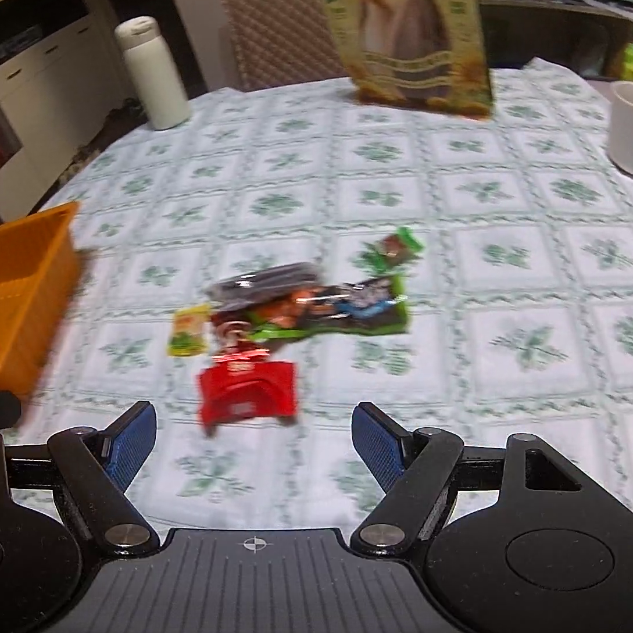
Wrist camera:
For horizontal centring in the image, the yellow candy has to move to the right.
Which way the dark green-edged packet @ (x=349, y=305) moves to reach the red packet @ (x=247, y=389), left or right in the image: left.
